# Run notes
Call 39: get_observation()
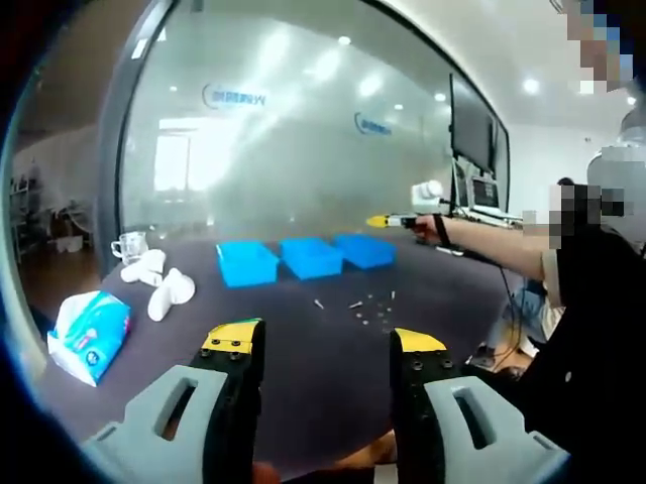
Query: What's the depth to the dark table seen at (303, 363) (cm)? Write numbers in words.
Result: twenty-four centimetres
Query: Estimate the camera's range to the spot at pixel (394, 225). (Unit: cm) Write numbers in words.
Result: fifty centimetres
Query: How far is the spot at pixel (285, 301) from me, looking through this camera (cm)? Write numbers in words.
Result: forty centimetres
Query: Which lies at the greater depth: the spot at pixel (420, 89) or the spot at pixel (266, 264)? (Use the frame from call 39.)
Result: the spot at pixel (420, 89)
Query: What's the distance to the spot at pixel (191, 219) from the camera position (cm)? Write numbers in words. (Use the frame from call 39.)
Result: sixty-two centimetres
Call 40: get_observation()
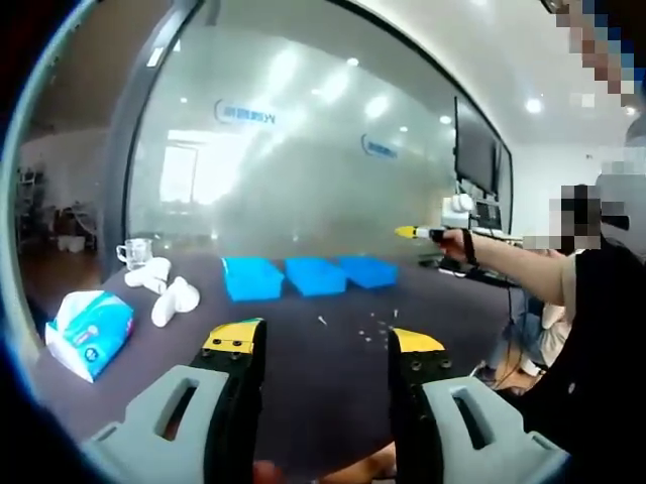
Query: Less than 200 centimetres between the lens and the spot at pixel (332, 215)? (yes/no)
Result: yes
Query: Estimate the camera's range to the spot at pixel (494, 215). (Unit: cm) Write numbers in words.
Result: one hundred eighteen centimetres
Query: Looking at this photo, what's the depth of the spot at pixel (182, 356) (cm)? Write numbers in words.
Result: twenty-one centimetres
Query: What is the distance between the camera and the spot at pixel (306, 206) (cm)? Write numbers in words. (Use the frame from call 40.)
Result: eighty-two centimetres
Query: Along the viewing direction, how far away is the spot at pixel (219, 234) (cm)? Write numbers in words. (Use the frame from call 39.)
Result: sixty-eight centimetres
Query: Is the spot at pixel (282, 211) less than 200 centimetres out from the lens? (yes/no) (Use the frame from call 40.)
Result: yes
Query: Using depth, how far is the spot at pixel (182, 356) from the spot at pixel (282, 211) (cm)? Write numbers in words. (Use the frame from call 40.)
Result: sixty-two centimetres
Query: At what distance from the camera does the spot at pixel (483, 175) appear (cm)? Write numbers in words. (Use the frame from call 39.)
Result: one hundred eighteen centimetres
